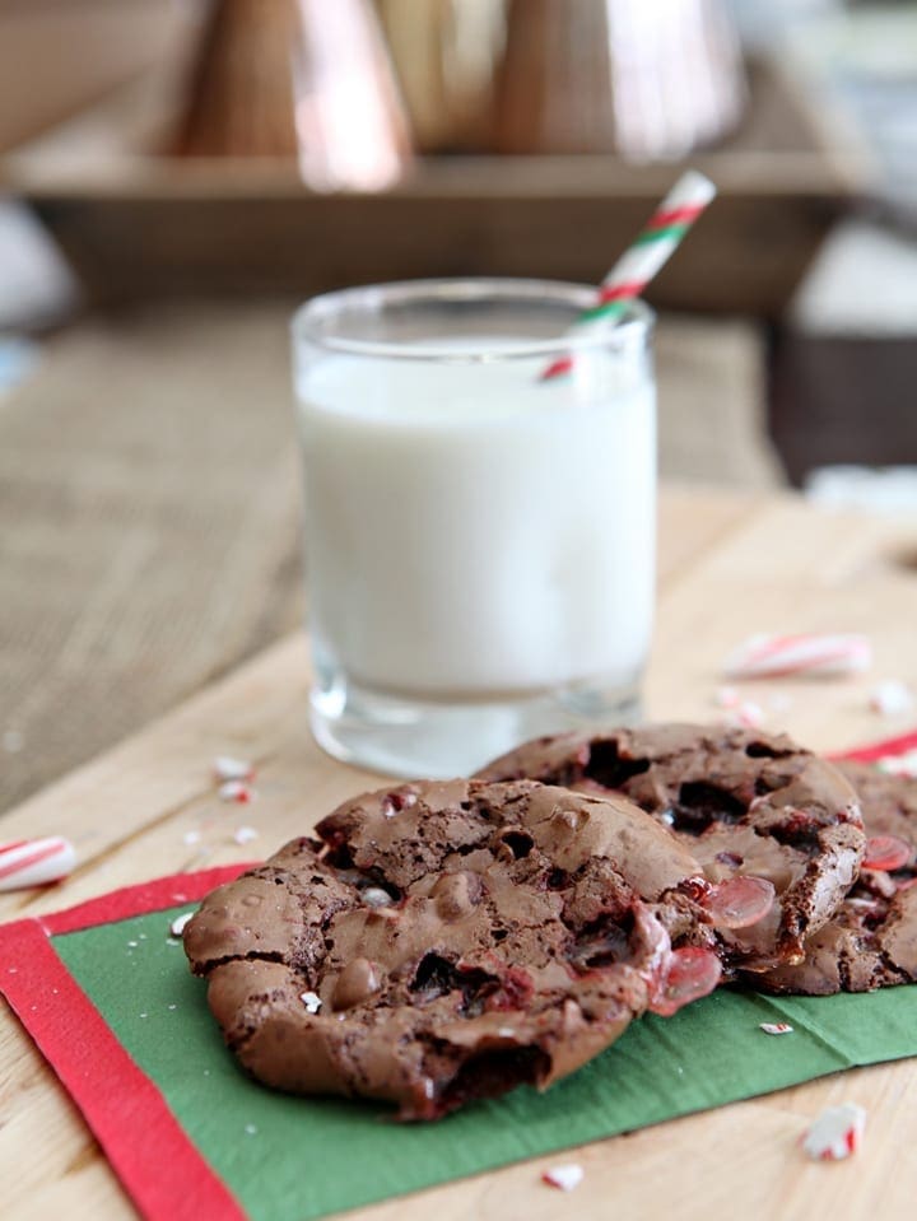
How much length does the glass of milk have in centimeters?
10cm.
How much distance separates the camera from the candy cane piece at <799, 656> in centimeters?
Around 55cm.
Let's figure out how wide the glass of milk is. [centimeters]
My estimate is 7cm.
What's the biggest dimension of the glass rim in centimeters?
Best guess, 8cm.
